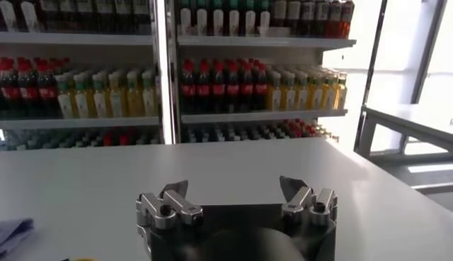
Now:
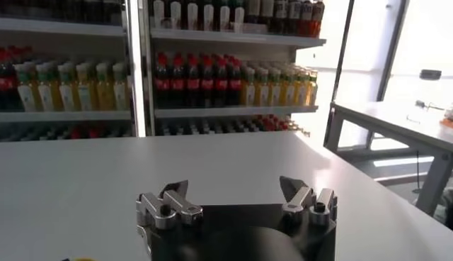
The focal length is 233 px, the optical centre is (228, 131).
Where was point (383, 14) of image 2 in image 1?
[419, 10]
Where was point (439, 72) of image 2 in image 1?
out of view
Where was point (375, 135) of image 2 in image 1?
[409, 139]
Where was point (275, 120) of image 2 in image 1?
[302, 125]
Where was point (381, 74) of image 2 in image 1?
[416, 74]
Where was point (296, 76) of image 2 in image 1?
[324, 79]
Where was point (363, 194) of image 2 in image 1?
[408, 208]
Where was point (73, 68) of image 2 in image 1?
[106, 77]
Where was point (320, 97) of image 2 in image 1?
[349, 100]
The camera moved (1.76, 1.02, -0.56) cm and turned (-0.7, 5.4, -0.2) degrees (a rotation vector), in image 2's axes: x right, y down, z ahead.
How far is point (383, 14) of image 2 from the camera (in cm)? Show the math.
In image 1: (419, 10)
Lens distortion: small
Corrected for the turn = (419, 10) rotated by (0.7, -5.4, 0.2) degrees = (386, 15)
Parallax in x = 386 − 383 = 3 px, too small to triangulate
Estimated depth ≈ 199.0 cm
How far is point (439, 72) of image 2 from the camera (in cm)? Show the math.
In image 1: out of view, so can't triangulate
Estimated depth ≈ 86.2 cm
